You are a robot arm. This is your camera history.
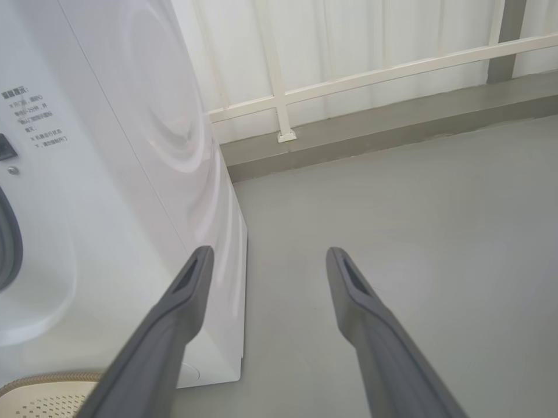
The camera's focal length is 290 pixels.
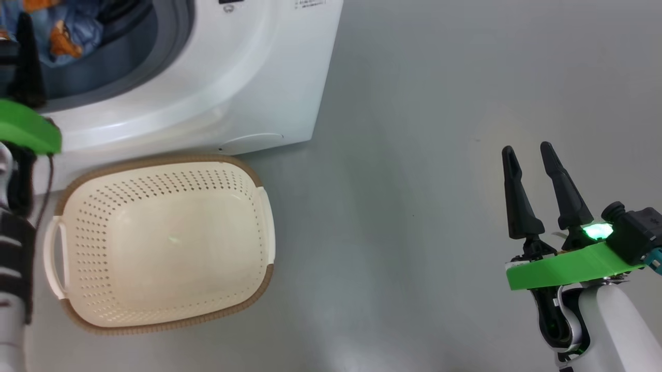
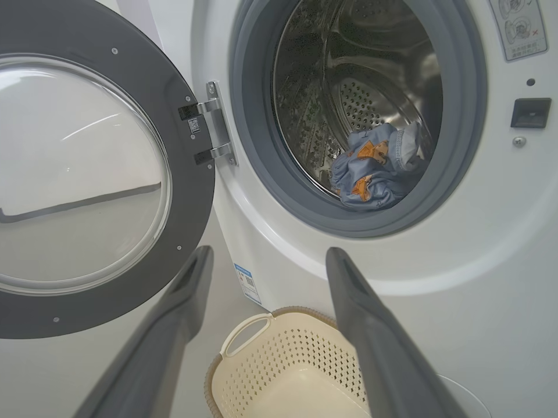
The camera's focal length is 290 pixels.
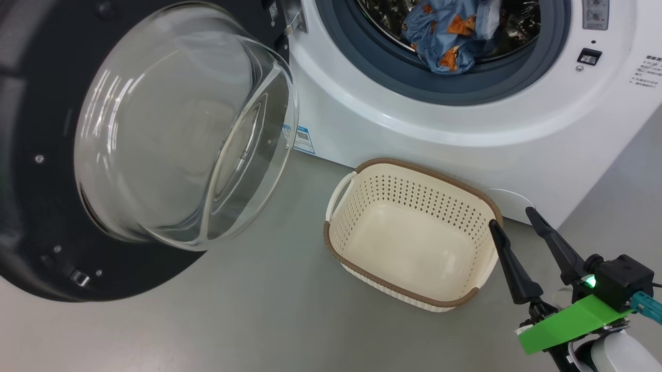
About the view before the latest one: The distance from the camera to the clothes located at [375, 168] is 41.0 cm.
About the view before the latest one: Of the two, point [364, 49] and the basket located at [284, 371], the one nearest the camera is the basket located at [284, 371].
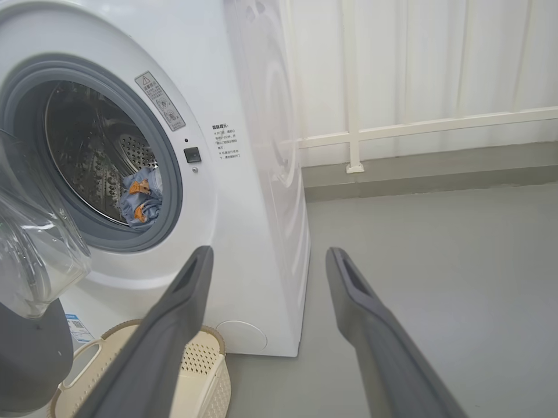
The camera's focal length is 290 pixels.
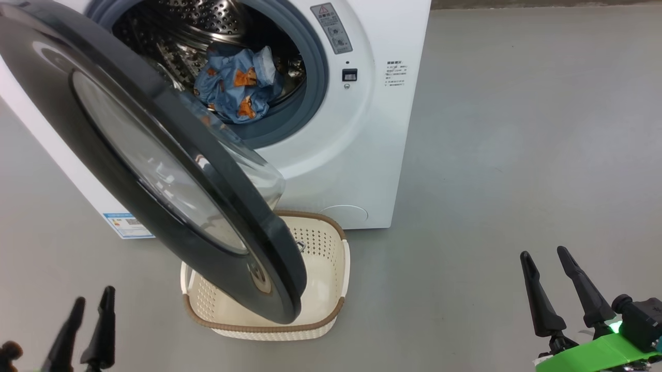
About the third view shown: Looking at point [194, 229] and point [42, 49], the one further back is point [194, 229].
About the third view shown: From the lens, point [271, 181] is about 48.2 cm away.
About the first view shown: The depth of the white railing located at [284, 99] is 116.2 cm.
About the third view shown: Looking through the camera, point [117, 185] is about 43.1 cm away.
